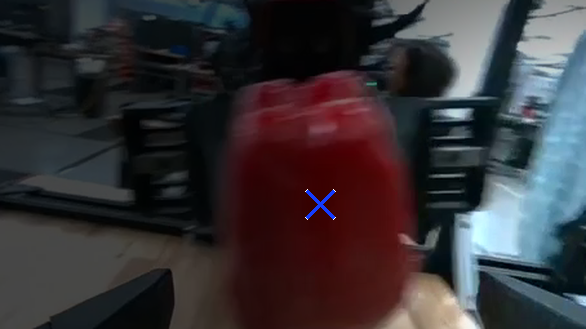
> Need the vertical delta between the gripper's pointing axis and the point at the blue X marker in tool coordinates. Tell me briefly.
I'd say 2.3cm up.
